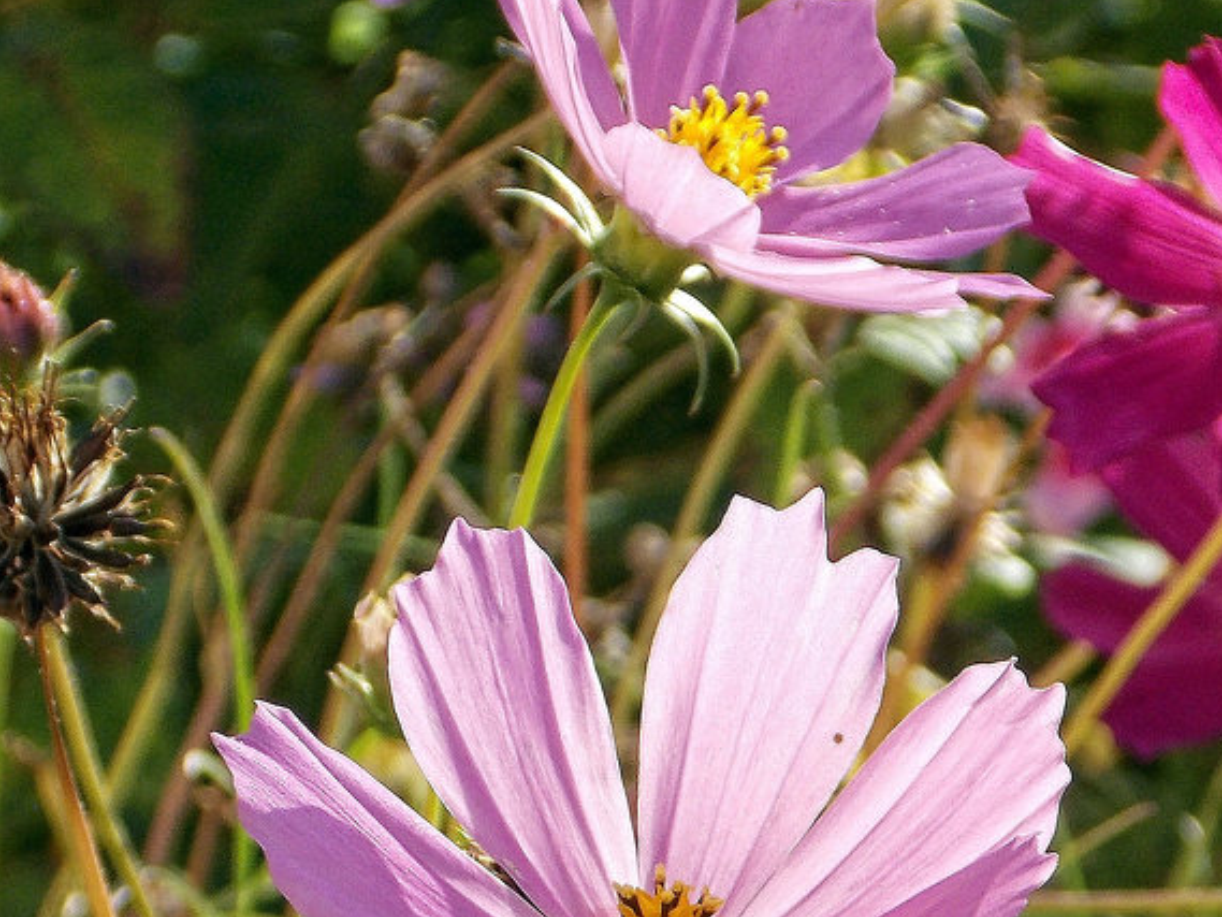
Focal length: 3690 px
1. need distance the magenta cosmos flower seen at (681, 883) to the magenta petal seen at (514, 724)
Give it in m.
0.025m
